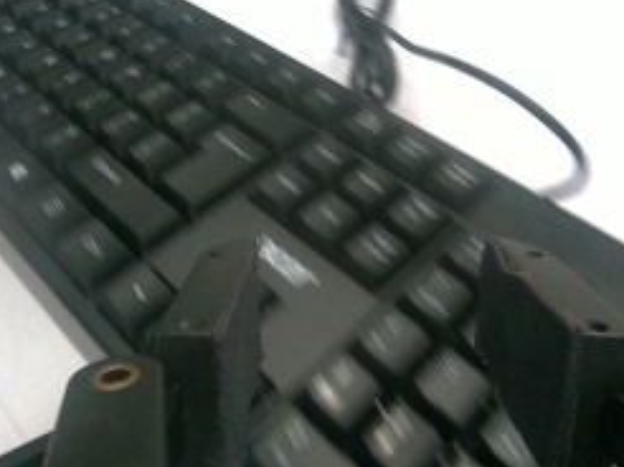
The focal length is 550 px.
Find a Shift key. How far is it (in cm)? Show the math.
Location: (117, 196)
Edges: (101, 218), (139, 180)
Size in the image = √((139 - 101)² + (218 - 180)²) = 54 px
Real size ≈ 1.7 cm
Distance = focal length × real size / size in the image = 550 × 1.7 / 54 = 17.3 cm
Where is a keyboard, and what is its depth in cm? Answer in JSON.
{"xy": [145, 143], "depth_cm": 19.0}
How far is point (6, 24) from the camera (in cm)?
24.5
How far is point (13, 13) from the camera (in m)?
0.256
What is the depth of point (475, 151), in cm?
22.0
